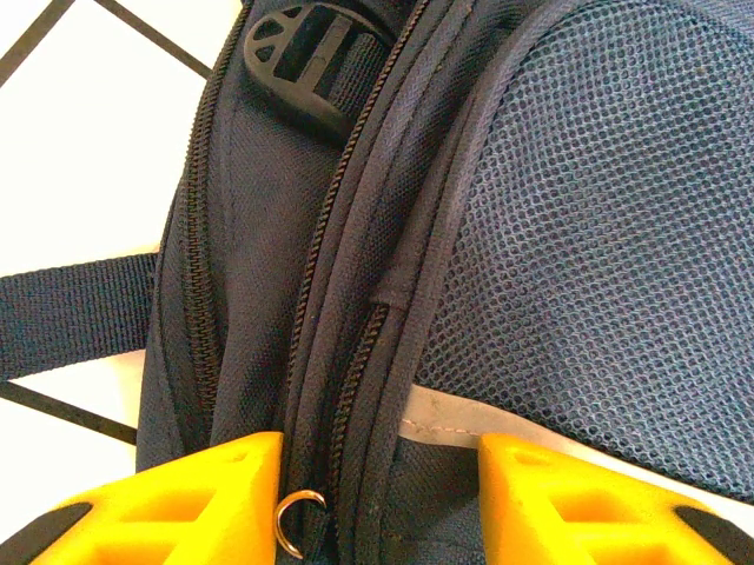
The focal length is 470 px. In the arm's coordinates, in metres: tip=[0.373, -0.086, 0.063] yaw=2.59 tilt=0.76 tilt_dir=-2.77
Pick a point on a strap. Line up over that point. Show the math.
Strap: pixel (71, 312)
Going straight down, the gripper lands at: (381, 454)
Error right in the image: about -0.058 m
Error up in the image: about 0.030 m
Image right, in the arm's axes = (cos(yaw), sin(yaw)) = (cos(2.59), sin(2.59)) = (-0.852, 0.524)
Image up, in the arm's axes = (-sin(yaw), cos(yaw)) = (-0.524, -0.852)
Move = error right * image right + error up * image up = -0.058 * (-0.852, 0.524) + 0.030 * (-0.524, -0.852) = (0.034, -0.056) m
New position = tip + move = (0.373, -0.086) + (0.034, -0.056) = (0.407, -0.142) m
Distance to move = sqrt(0.034^2 + (-0.056)^2) = 0.066 m
Lined up before the move (within 0.02 m)? 0.066 >= 0.02, so no
